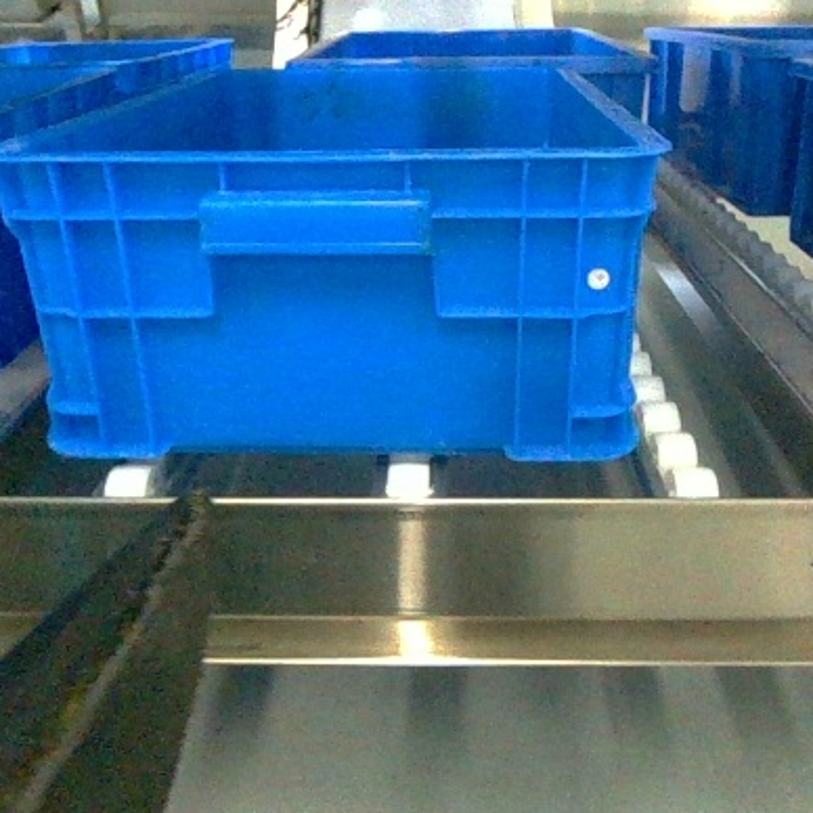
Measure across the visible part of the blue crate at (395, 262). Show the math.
Real size ~ 29.2 cm
Endpoints: (25, 261), (637, 264)
Size in the image = sqrt((637 - 25)**2 + (264 - 261)**2) = 612 px
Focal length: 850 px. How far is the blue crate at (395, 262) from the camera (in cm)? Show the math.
Depth = focal length * real size / size in the image = 850 * 29.2 / 612 = 40.6 cm
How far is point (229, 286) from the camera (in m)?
0.402
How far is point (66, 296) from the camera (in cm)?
41.0
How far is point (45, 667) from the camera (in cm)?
7.0
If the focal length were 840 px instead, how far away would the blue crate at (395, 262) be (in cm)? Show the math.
Depth = focal length * real size / size in the image = 840 * 29.2 / 612 = 40.1 cm
